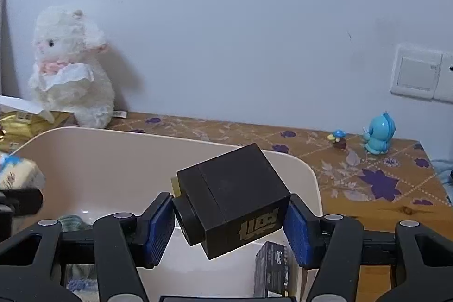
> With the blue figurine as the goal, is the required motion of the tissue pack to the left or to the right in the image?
right
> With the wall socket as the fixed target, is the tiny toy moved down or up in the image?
up
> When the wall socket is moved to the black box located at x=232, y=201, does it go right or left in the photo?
left
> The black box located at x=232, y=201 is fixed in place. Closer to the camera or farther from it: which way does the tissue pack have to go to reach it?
closer
